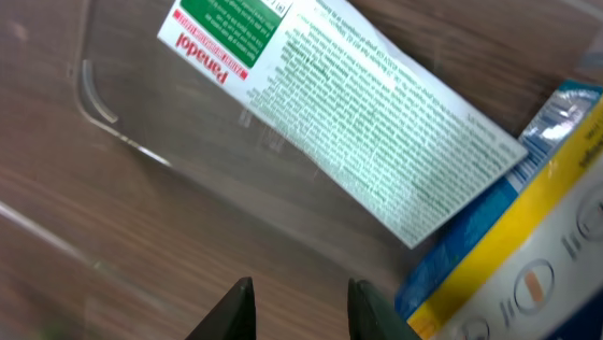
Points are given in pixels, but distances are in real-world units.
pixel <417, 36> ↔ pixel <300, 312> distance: 14.3 centimeters
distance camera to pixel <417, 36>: 12.7 centimeters
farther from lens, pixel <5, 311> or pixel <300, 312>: pixel <5, 311>
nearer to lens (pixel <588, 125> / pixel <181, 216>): pixel <588, 125>
